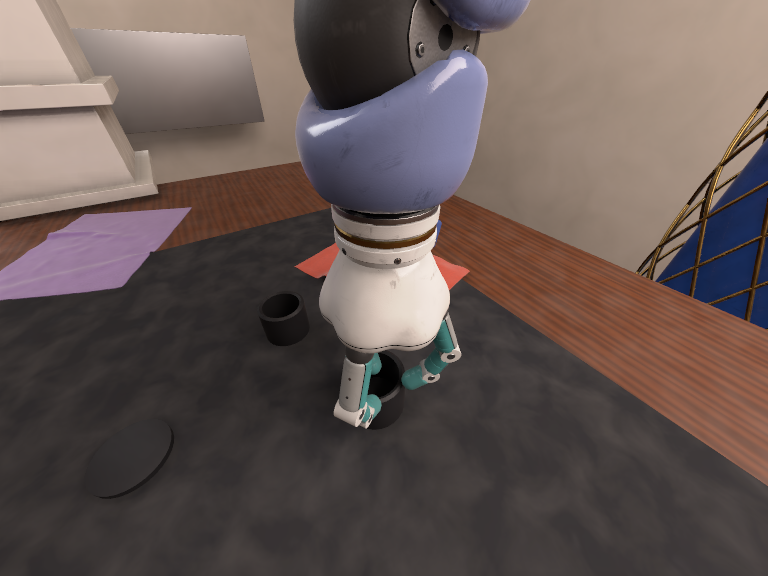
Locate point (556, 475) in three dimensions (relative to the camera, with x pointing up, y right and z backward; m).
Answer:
(-0.176, 0.162, -0.263)

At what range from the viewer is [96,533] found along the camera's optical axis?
0.750 feet

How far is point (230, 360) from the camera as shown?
360mm

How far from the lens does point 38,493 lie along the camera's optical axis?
0.818ft

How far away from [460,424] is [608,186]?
1.978 meters

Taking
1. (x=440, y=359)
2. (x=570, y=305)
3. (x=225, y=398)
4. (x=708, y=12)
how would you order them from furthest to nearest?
(x=708, y=12) > (x=570, y=305) > (x=225, y=398) > (x=440, y=359)

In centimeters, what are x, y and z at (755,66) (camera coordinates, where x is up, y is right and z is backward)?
(88.5, 148.5, -111.8)

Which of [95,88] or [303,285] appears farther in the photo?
[95,88]

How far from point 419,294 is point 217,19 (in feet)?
7.663

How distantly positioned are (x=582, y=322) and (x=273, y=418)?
1.466 feet

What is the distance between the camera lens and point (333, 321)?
0.176 m

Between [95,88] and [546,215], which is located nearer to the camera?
[95,88]

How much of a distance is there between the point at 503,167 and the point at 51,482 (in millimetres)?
2502

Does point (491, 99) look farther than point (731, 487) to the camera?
Yes

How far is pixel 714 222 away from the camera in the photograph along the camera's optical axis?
699mm

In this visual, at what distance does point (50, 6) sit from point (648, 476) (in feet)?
4.536

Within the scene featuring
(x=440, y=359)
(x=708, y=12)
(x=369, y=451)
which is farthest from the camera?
(x=708, y=12)

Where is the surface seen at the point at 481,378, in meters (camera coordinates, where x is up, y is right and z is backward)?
(-0.111, 0.119, -0.343)

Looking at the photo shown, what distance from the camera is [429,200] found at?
0.120m

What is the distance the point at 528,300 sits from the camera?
462 mm

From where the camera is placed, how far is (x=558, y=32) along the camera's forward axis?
1.586m

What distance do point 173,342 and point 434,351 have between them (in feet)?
1.181

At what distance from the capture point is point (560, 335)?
40.4 centimetres
